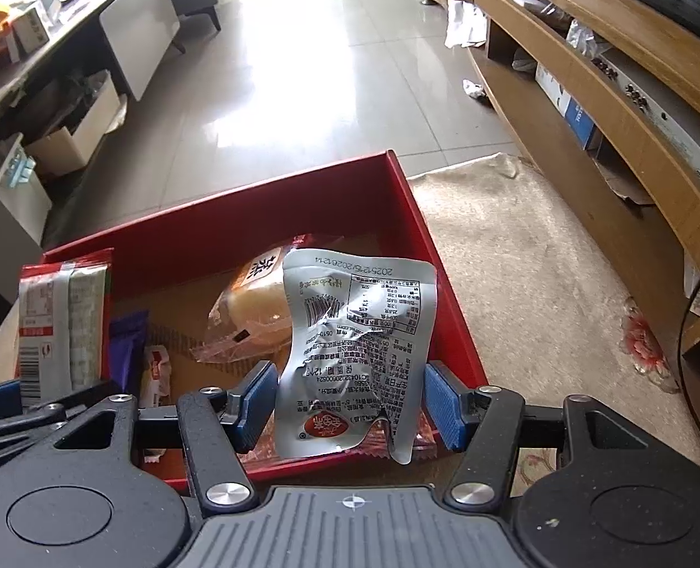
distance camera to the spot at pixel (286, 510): 0.05 m
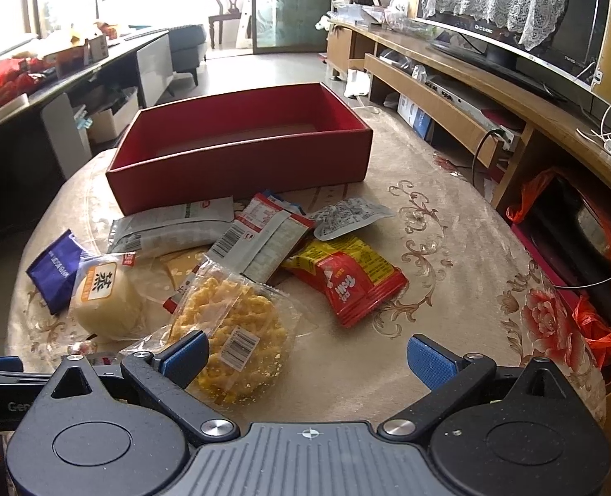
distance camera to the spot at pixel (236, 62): 1.95 m
